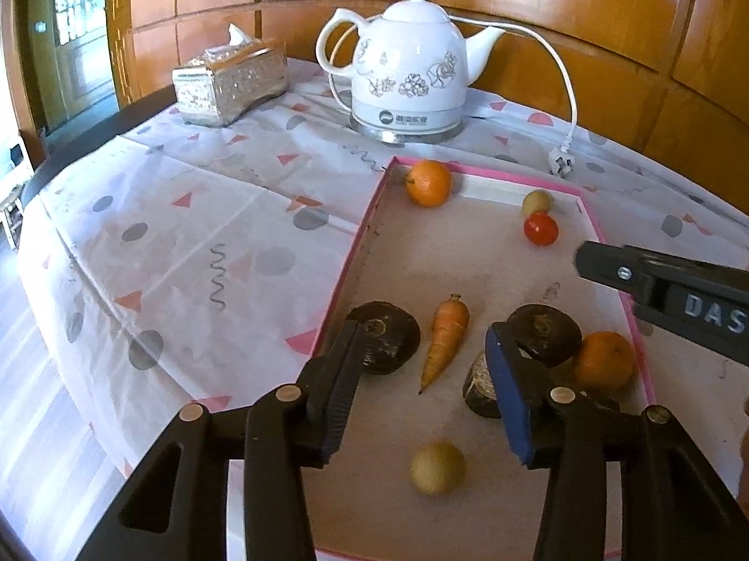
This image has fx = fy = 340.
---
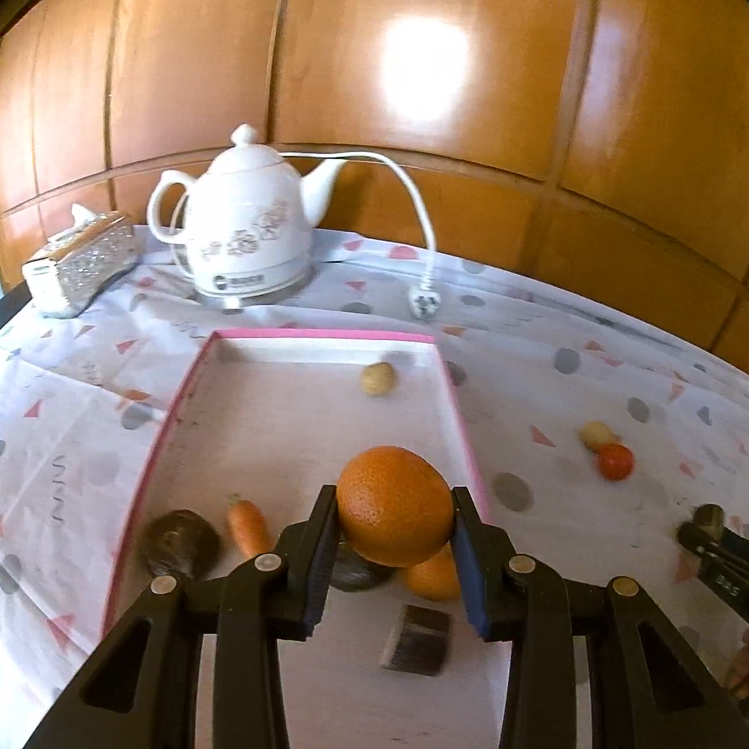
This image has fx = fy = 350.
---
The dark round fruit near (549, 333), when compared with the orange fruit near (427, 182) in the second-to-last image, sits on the right.
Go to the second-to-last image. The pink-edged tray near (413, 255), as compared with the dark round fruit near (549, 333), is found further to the left in the image.
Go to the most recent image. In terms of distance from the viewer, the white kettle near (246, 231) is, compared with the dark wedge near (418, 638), farther.
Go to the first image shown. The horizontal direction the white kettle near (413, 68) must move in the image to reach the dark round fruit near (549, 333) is right.
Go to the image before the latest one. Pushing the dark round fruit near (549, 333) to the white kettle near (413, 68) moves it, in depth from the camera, farther
